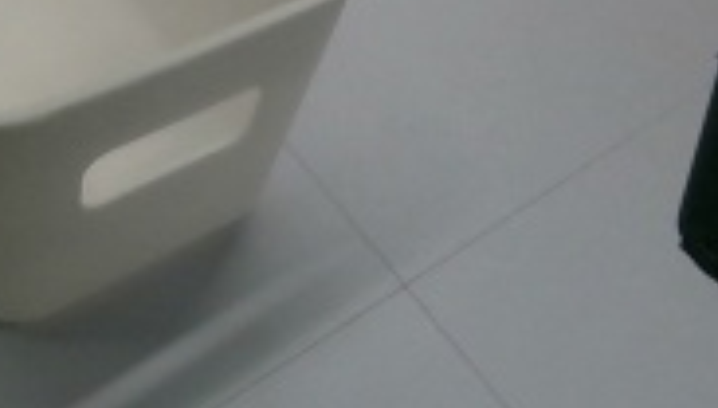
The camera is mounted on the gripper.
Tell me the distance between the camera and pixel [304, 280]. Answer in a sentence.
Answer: The depth of pixel [304, 280] is 9.0 inches.
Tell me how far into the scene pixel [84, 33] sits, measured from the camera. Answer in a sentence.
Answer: The estimated depth of pixel [84, 33] from the camera is 9.8 inches.
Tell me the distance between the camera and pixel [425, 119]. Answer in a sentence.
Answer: Pixel [425, 119] is at a depth of 10.6 inches.
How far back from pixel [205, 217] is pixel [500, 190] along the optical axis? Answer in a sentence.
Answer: Behind pixel [205, 217], at a greater camera distance, sits pixel [500, 190], by 2.1 inches.
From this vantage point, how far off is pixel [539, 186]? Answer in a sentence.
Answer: Measured from the camera, pixel [539, 186] is 10.5 inches away.
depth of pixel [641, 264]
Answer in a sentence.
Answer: The depth at pixel [641, 264] is 10.2 inches.
